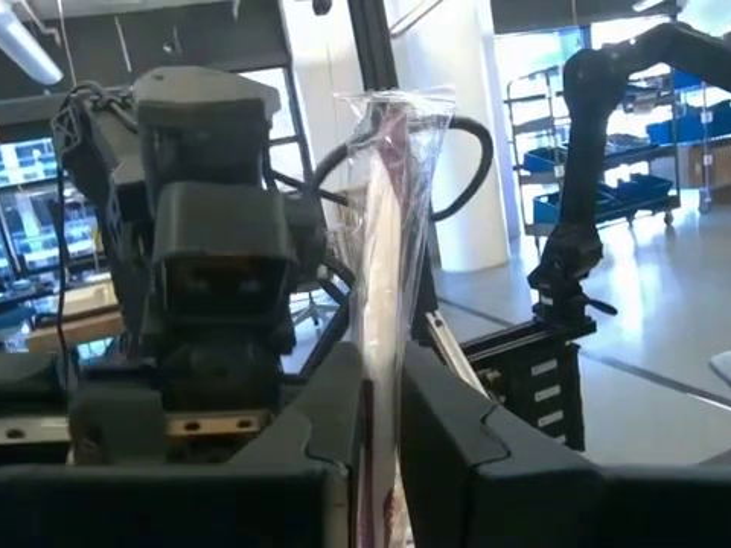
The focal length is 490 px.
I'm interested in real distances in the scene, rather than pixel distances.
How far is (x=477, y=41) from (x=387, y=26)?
4.00 metres

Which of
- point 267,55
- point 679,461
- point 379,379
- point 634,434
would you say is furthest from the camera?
point 267,55

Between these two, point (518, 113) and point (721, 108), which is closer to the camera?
point (518, 113)

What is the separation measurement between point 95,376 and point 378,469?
127mm

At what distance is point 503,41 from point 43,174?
13.348 ft

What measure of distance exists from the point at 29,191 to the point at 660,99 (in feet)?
18.40

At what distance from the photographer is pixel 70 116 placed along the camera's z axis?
405 millimetres

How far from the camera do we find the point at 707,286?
129.96 inches

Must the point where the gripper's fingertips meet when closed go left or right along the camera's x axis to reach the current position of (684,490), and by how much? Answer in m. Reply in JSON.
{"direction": "right", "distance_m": 0.019}

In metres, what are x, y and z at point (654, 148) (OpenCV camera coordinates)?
(2.722, -1.188, 4.809)

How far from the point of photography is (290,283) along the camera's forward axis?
0.18m

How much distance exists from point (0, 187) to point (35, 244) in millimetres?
498

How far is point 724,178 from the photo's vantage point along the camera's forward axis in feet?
16.29

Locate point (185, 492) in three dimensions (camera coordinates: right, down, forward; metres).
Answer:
(-0.012, 0.015, 0.033)

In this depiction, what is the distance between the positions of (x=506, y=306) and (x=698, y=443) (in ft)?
5.53

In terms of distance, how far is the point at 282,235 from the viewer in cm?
17.7

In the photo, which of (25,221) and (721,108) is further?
(721,108)

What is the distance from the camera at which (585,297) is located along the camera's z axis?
77.7cm

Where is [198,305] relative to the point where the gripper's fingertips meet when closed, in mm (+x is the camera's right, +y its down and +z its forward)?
(-66, -8, 71)

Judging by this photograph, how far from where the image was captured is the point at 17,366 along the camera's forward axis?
6.61 inches

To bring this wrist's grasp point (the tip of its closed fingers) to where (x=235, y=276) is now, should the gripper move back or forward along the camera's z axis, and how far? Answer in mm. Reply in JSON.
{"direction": "forward", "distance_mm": 64}

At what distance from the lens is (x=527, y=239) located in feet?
15.17

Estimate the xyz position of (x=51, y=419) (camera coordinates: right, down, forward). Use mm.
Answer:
(-113, 53, 170)

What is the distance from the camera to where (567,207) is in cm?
75.1

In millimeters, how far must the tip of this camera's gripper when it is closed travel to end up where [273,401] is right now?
95

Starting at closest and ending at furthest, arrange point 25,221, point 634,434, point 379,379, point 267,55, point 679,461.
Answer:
point 379,379
point 679,461
point 634,434
point 25,221
point 267,55

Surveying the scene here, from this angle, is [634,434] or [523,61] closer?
[634,434]
